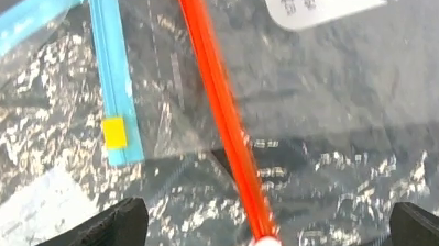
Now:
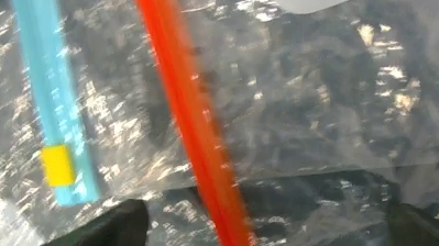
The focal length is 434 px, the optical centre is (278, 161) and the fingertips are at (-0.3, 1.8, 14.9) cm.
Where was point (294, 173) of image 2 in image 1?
[290, 137]
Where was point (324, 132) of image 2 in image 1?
[308, 108]
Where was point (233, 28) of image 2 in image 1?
[248, 37]
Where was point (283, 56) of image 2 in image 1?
[279, 58]
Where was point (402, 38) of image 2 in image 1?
[354, 49]
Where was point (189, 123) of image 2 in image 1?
[218, 100]
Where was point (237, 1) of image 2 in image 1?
[250, 20]
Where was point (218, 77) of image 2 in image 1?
[238, 69]
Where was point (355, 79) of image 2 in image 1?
[327, 74]
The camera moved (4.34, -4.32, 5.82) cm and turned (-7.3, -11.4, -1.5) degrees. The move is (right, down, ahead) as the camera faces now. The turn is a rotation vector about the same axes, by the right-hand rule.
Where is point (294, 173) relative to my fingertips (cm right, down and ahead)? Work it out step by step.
Match in image 1: (290, 137)
Lens distortion: small
Without the rotation = (290, 137) rotated by (7.3, 11.4, 1.5) degrees = (380, 81)
Parallax in y = 81 − 173 = -92 px
Pixels from centre = 81 − 161 = -80 px
Depth = (focal length × move down − pixels from centre × move ahead) ÷ parallax = (434 × (-4.32) − (-80) × 5.82) ÷ (-92) = (-1874.88 − (-465.6)) ÷ (-92) = -1409.28 ÷ (-92) = 15.3 cm
Right of the camera = (x − centre x) × depth ÷ focal length = (294 − 278) × 15.3 ÷ 434 = 0.6 cm
Down from the camera = (y − centre y) × depth ÷ focal length = (173 − 161) × 15.3 ÷ 434 = 0.4 cm
Offset = (right, down, depth) − fingertips = (0.6, 0.4, 15.3) − (-0.3, 1.8, 14.9) = (0.9, -1.4, 0.4) cm
Between the fingers? maybe
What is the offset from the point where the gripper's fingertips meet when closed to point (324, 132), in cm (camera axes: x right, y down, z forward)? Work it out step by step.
Match in image 1: (308, 108)
Lens distortion: small
Without the rotation = (308, 108) rotated by (7.3, 11.4, 1.5) degrees = (401, 50)
Parallax in y = 50 − 132 = -82 px
Pixels from centre = 50 − 161 = -111 px
Depth = (focal length × move down − pixels from centre × move ahead) ÷ parallax = (434 × (-4.32) − (-111) × 5.82) ÷ (-82) = (-1874.88 − (-646.02)) ÷ (-82) = -1228.86 ÷ (-82) = 15.0 cm
Right of the camera = (x − centre x) × depth ÷ focal length = (324 − 278) × 15.0 ÷ 434 = 1.6 cm
Down from the camera = (y − centre y) × depth ÷ focal length = (132 − 161) × 15.0 ÷ 434 = -1.0 cm
Offset = (right, down, depth) − fingertips = (1.6, -1.0, 15.0) − (-0.3, 1.8, 14.9) = (1.9, -2.8, 0.1) cm
Between the fingers? no
